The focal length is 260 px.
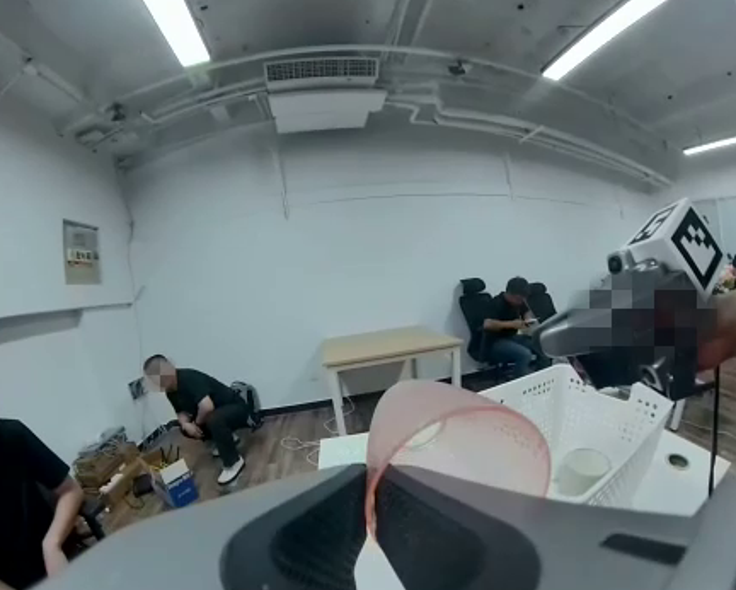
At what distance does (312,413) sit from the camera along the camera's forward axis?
2.423 meters

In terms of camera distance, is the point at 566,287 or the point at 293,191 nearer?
the point at 293,191

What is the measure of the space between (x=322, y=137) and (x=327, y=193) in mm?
659

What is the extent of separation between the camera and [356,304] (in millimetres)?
2648

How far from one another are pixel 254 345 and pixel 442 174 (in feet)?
9.000

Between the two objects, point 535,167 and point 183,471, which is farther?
point 535,167

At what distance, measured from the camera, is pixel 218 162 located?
2.429 meters

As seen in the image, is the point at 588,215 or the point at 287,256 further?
the point at 588,215

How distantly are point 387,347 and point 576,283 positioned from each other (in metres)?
3.077

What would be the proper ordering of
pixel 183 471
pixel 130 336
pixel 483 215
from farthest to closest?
1. pixel 483 215
2. pixel 130 336
3. pixel 183 471

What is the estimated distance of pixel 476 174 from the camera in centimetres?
287.0

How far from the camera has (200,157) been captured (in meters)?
2.394

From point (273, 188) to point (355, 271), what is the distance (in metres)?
1.208

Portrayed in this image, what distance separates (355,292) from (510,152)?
267.9 centimetres

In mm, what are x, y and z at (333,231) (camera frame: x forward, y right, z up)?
(2620, -350, 655)

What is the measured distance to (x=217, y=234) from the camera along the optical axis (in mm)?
2425

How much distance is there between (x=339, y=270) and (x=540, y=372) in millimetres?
2306

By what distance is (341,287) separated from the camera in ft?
8.610

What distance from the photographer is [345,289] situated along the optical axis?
2.630 meters

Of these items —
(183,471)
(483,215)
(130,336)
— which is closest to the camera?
(183,471)

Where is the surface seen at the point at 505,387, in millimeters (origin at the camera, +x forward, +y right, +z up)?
(412, 250, -161)

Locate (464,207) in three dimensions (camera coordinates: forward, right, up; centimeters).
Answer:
(283.8, 108.1, 101.8)

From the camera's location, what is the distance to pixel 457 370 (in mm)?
1783
